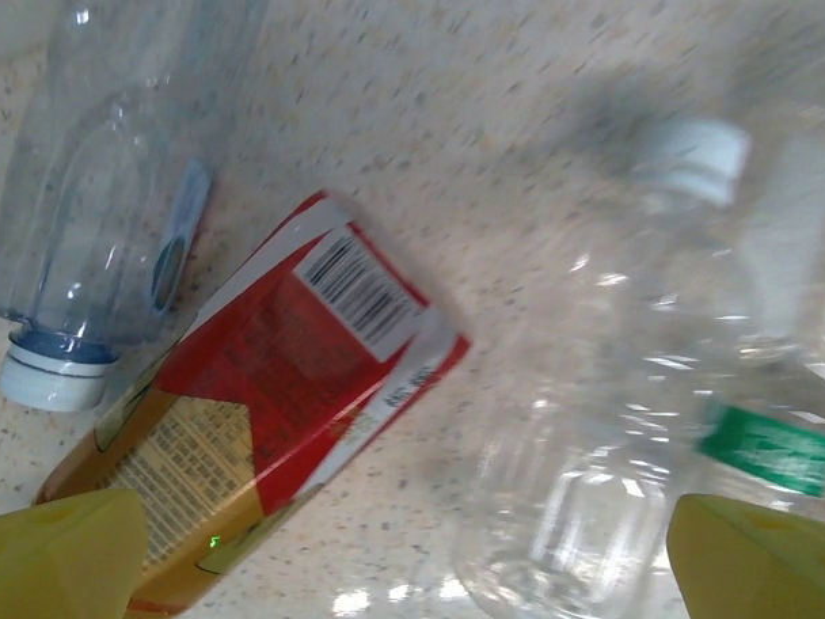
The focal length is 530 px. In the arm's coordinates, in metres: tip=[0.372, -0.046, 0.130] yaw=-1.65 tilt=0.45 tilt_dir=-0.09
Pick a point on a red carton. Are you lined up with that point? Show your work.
Red carton: pixel (276, 407)
Spot straight below the gripper: (405, 407)
Offset right in the image: about -0.035 m
Offset up in the image: about 0.011 m
Image right, in the arm's axes = (cos(yaw), sin(yaw)) = (cos(-1.65), sin(-1.65)) = (-0.079, -0.997)
Image up, in the arm's axes = (-sin(yaw), cos(yaw)) = (0.997, -0.079)
Move = offset right * image right + offset up * image up = -0.035 * (-0.079, -0.997) + 0.011 * (0.997, -0.079) = (0.014, 0.034) m
Goal = tip + move = (0.372, -0.046) + (0.014, 0.034) = (0.386, -0.012) m
Length of the move = sqrt(0.014^2 + 0.034^2) = 0.037 m
Lined up (within 0.02 m)? 0.037 >= 0.02, so no
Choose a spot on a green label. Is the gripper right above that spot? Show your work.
Green label: pixel (774, 451)
Spot straight below the gripper: (405, 407)
Offset right in the image: about 0.113 m
Offset up in the image: about -0.005 m
Image right, in the arm's axes = (cos(yaw), sin(yaw)) = (cos(-1.65), sin(-1.65)) = (-0.079, -0.997)
Image up, in the arm's axes = (-sin(yaw), cos(yaw)) = (0.997, -0.079)
Move = offset right * image right + offset up * image up = 0.113 * (-0.079, -0.997) + (-0.005) * (0.997, -0.079) = (-0.014, -0.112) m
Goal = tip + move = (0.372, -0.046) + (-0.014, -0.112) = (0.358, -0.158) m
Length of the move = sqrt((-0.014)^2 + (-0.112)^2) = 0.113 m
Lined up (within 0.02 m)? 0.113 >= 0.02, so no
